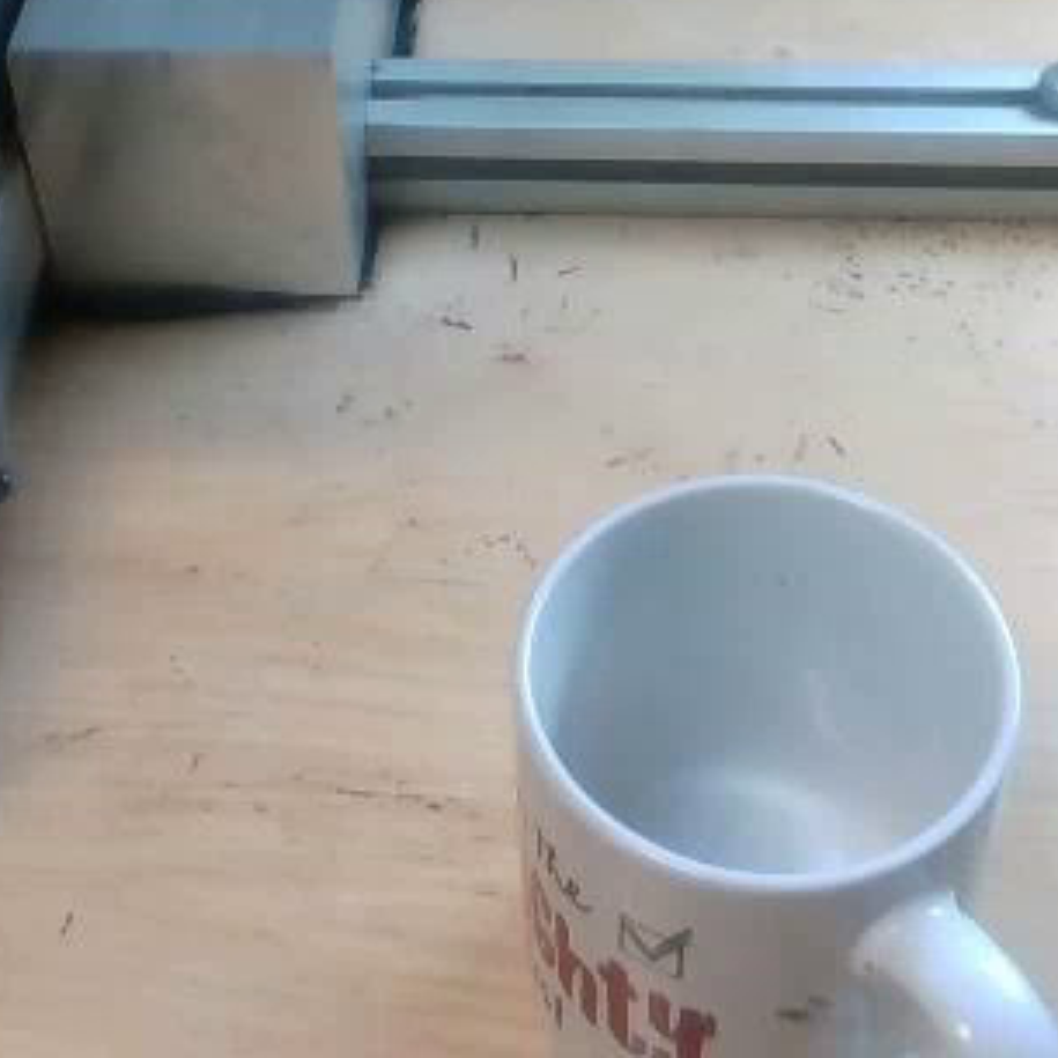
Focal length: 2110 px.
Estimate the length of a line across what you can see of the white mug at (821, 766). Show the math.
Real span ≈ 7.9 cm
Opposite edges: (518, 766), (1014, 766)
Span in the image = 1014 − 518 = 496 px
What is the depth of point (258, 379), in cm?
53.6
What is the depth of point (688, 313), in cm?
55.0
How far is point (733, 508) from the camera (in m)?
0.384
